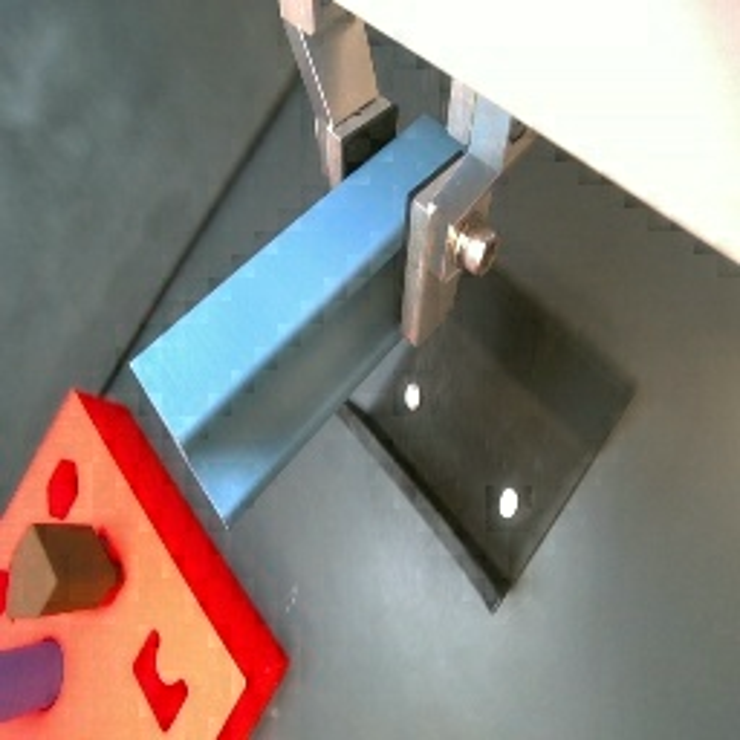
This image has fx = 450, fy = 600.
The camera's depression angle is 64 deg.
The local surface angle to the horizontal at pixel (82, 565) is 89 deg.
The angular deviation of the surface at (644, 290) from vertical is 90 deg.
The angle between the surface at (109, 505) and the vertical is 90 deg.
